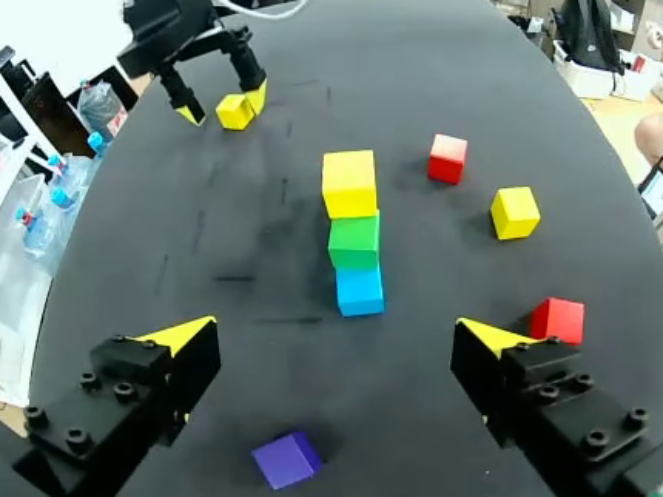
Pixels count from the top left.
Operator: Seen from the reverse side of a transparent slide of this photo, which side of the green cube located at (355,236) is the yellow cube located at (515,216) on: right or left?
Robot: left
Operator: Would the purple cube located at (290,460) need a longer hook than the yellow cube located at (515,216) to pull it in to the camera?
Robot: no
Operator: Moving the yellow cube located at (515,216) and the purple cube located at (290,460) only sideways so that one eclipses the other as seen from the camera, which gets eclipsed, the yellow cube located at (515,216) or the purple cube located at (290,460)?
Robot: the yellow cube
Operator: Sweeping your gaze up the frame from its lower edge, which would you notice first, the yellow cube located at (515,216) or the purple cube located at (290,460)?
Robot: the purple cube
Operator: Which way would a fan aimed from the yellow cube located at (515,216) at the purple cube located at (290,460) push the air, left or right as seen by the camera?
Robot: left
